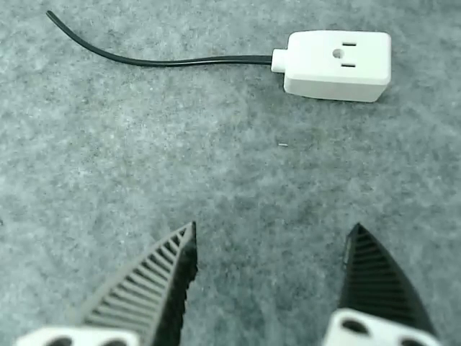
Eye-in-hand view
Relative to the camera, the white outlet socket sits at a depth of 15.6cm.
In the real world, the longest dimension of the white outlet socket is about 5.6cm.
